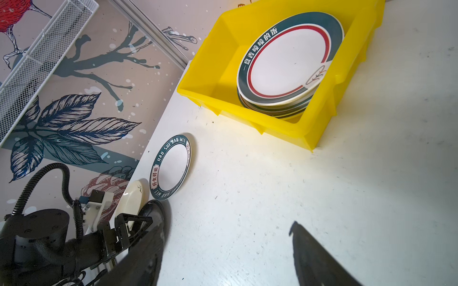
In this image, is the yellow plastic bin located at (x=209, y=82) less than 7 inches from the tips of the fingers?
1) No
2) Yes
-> 1
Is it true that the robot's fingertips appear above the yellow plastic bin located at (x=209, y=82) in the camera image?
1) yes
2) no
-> 2
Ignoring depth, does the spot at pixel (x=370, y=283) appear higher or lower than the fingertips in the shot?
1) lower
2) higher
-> 1
